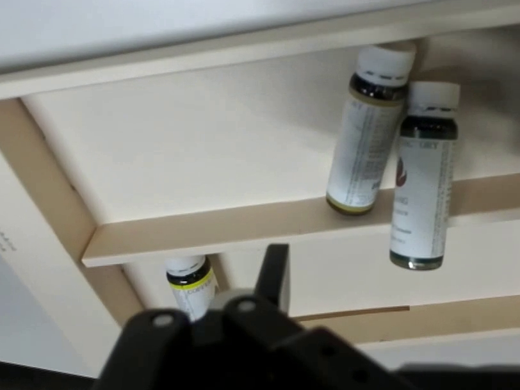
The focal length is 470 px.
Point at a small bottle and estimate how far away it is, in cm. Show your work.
Pixel: (377, 88)
Opposite edges: (341, 120), (395, 132)
Apparent span = sqrt((395 - 341)^2 + (132 - 120)^2) = 55 px
Real span: about 2.3 cm
Distance = focal length * real span / apparent span = 470 * 2.3 / 55 = 19.7 cm
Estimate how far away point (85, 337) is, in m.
0.269
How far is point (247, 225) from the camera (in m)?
0.233
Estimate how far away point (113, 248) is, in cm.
23.7
